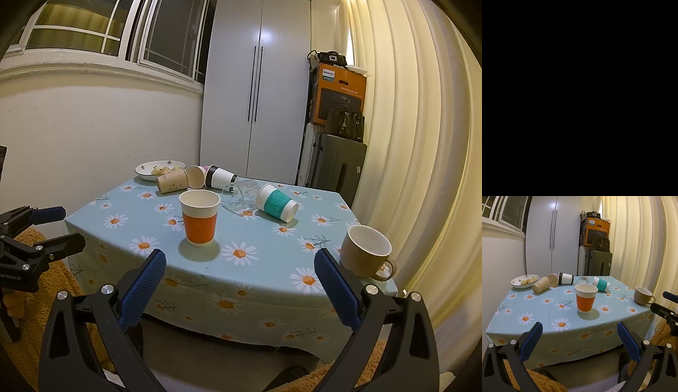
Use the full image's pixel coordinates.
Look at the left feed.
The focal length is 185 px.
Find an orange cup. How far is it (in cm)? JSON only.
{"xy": [200, 217], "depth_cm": 30.2}
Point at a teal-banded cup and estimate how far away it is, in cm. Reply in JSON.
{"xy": [277, 206], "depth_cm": 43.0}
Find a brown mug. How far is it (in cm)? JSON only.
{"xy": [365, 251], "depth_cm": 24.0}
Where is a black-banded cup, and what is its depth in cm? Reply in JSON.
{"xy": [219, 178], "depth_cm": 56.2}
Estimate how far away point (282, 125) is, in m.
1.61
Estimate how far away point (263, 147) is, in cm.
173.2
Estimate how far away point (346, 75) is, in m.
1.04
